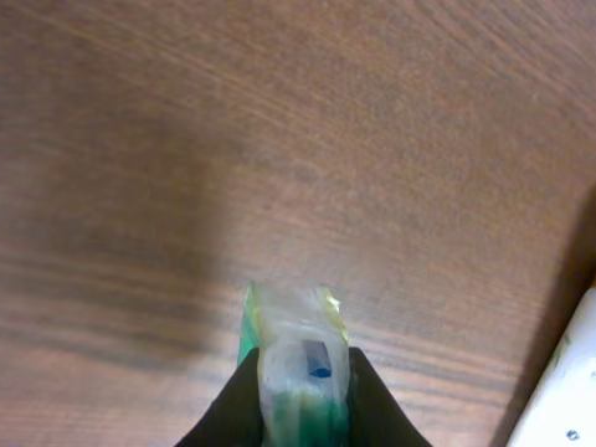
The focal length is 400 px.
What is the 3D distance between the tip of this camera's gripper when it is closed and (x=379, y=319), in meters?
0.100

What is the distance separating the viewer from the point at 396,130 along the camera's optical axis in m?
0.173

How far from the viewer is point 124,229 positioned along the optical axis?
13.6 cm

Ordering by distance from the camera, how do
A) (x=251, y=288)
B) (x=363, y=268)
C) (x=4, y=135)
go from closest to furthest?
(x=4, y=135) → (x=251, y=288) → (x=363, y=268)

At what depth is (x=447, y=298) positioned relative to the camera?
0.204m

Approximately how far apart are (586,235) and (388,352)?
0.506 feet

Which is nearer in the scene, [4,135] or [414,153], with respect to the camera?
[4,135]

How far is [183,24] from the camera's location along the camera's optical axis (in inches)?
5.20

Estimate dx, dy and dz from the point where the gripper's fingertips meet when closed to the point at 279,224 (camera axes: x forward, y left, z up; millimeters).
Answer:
(64, 8, 34)

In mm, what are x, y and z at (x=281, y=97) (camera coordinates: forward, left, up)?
(150, 6, 47)

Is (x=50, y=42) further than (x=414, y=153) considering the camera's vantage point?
No

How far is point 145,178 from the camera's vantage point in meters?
0.136

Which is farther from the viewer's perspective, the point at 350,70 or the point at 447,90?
the point at 447,90

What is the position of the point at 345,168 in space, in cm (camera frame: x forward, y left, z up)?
(16.6, -2.0, 2.3)

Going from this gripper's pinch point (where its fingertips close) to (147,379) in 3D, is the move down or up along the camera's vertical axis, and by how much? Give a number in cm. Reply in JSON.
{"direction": "down", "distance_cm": 2.2}

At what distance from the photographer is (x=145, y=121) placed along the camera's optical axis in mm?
133

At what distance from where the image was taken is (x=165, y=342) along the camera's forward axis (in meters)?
0.148

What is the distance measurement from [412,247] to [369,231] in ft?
0.088

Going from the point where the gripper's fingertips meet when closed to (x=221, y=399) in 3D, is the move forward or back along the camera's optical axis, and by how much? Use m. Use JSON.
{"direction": "back", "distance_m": 0.027}

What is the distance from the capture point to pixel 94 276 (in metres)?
0.134

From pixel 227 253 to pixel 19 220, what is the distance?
67 mm

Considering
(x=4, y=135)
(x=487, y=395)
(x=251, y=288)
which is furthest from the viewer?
(x=487, y=395)

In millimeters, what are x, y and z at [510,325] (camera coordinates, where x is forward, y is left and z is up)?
(229, -123, -59)

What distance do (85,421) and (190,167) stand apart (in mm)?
96

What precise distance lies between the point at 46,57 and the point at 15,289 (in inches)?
2.81

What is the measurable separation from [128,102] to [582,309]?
10.56 inches

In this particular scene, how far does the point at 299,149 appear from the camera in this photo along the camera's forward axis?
0.514ft
